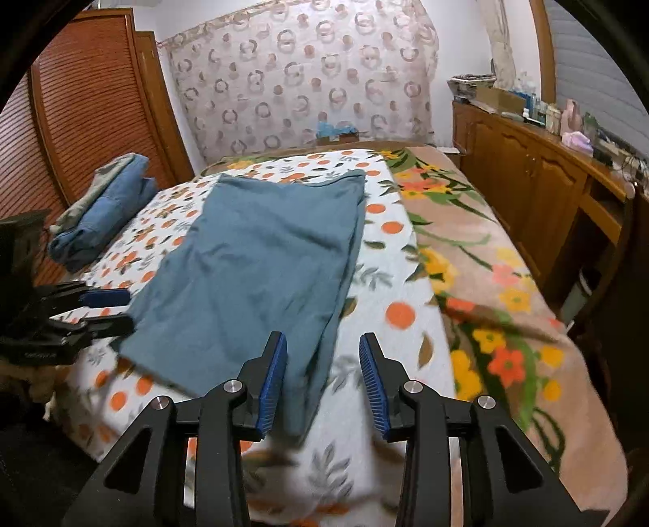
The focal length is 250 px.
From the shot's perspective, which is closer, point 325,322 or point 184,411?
point 184,411

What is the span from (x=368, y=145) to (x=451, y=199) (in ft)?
2.677

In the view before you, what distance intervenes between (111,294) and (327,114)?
212.5 centimetres

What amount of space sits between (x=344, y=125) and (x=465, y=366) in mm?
2039

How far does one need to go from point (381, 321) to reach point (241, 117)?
2.318 m

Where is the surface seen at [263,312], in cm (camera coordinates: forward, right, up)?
(15.8, -3.8, -2.1)

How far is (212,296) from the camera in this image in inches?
6.80

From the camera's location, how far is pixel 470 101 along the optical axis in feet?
4.249

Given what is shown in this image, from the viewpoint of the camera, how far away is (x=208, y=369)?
134 mm

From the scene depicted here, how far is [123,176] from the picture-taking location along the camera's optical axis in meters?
0.360

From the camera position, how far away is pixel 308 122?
1.834 m

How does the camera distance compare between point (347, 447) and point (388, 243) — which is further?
point (388, 243)

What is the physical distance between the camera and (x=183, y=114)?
177.1 centimetres

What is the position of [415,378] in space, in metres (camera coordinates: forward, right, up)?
(0.116, 0.046, -0.049)

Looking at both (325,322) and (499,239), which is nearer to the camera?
(325,322)

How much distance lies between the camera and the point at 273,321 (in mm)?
152

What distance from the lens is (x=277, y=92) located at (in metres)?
1.654
